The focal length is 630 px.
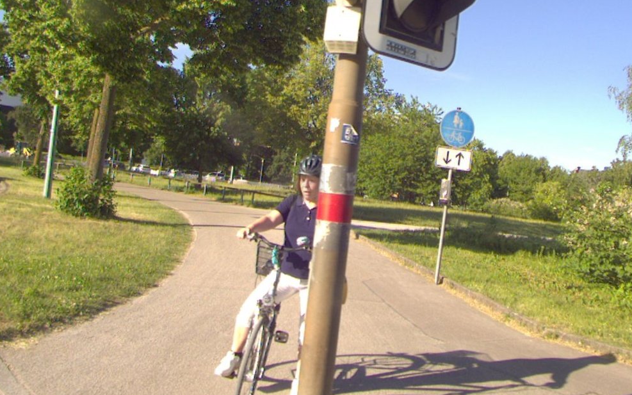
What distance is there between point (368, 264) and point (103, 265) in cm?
497

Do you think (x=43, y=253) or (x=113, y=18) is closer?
(x=43, y=253)

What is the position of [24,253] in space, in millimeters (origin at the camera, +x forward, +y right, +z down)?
(8984, -3956, 740)

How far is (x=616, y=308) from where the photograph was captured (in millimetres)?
10083

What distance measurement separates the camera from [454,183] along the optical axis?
188ft

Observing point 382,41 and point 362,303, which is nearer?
point 382,41

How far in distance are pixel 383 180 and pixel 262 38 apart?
145 feet

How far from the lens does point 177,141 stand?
35630 millimetres

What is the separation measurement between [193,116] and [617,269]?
26.5 meters

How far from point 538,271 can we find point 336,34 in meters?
12.6

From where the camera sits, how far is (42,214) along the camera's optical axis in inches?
575

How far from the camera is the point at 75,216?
14141 mm

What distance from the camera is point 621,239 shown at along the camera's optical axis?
42.5 ft

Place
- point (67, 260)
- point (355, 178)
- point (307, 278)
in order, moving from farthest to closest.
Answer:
point (67, 260)
point (307, 278)
point (355, 178)

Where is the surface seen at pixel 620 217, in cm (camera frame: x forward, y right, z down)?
(1401, 700, 46)

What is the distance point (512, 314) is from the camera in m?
7.88

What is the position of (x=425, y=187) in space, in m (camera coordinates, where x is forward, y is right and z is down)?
(56.72, 10.04, -0.83)

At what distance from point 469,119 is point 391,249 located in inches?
176

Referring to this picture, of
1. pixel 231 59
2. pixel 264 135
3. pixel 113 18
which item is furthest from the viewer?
pixel 264 135

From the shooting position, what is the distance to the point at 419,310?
8230mm

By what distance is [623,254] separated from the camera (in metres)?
12.3

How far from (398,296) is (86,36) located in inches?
288

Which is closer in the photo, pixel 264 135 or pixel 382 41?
pixel 382 41
